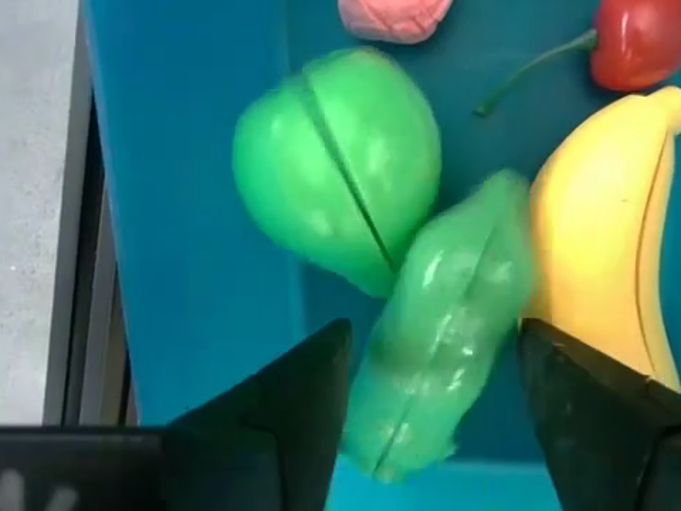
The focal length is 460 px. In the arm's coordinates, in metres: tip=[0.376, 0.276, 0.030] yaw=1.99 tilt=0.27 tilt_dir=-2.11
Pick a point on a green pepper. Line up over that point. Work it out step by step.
Green pepper: at (336, 162)
Where the gripper would land: (439, 340)
Error right in the image ≈ -0.019 m
Error up in the image ≈ 0.040 m
Image right, in the arm's axes = (cos(yaw), sin(yaw)) = (cos(1.99), sin(1.99)) = (-0.407, 0.913)
Image up, in the arm's axes = (-sin(yaw), cos(yaw)) = (-0.913, -0.407)
Move = error right × image right + error up × image up = -0.019 × (-0.407, 0.913) + 0.040 × (-0.913, -0.407) = (-0.029, -0.034) m
Target = tip + move = (0.376, 0.276) + (-0.029, -0.034) = (0.347, 0.242) m
Distance to move = √((-0.029)² + (-0.034)²) = 0.045 m
Already lined up (within 0.02 m)? 0.045 ≥ 0.02, so no
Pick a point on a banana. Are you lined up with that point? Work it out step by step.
Banana: at (606, 256)
Where the gripper would land: (439, 340)
Error right in the image ≈ 0.036 m
Error up in the image ≈ 0.021 m
Image right, in the arm's axes = (cos(yaw), sin(yaw)) = (cos(1.99), sin(1.99)) = (-0.407, 0.913)
Image up, in the arm's axes = (-sin(yaw), cos(yaw)) = (-0.913, -0.407)
Move = error right × image right + error up × image up = 0.036 × (-0.407, 0.913) + 0.021 × (-0.913, -0.407) = (-0.034, 0.024) m
Target = tip + move = (0.376, 0.276) + (-0.034, 0.024) = (0.342, 0.300) m
Distance to move = √((-0.034)² + 0.024²) = 0.042 m
Lined up (within 0.02 m)? 0.042 ≥ 0.02, so no
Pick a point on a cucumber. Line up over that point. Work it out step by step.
Cucumber: at (444, 312)
Where the gripper would land: (439, 340)
Error right in the image ≈ 0.001 m
Error up in the image ≈ 0.008 m
Image right, in the arm's axes = (cos(yaw), sin(yaw)) = (cos(1.99), sin(1.99)) = (-0.407, 0.913)
Image up, in the arm's axes = (-sin(yaw), cos(yaw)) = (-0.913, -0.407)
Move = error right × image right + error up × image up = 0.001 × (-0.407, 0.913) + 0.008 × (-0.913, -0.407) = (-0.008, -0.002) m
Target = tip + move = (0.376, 0.276) + (-0.008, -0.002) = (0.368, 0.274) m
Distance to move = √((-0.008)² + (-0.002)²) = 0.008 m
Already lined up (within 0.02 m)? 0.008 < 0.02, so yes
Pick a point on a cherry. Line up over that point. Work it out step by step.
Cherry: at (643, 34)
Where the gripper would land: (439, 340)
Error right in the image ≈ 0.046 m
Error up in the image ≈ 0.071 m
Image right, in the arm's axes = (cos(yaw), sin(yaw)) = (cos(1.99), sin(1.99)) = (-0.407, 0.913)
Image up, in the arm's axes = (-sin(yaw), cos(yaw)) = (-0.913, -0.407)
Move = error right × image right + error up × image up = 0.046 × (-0.407, 0.913) + 0.071 × (-0.913, -0.407) = (-0.084, 0.013) m
Target = tip + move = (0.376, 0.276) + (-0.084, 0.013) = (0.292, 0.289) m
Distance to move = √((-0.084)² + 0.013²) = 0.085 m
Already lined up (within 0.02 m)? 0.085 ≥ 0.02, so no
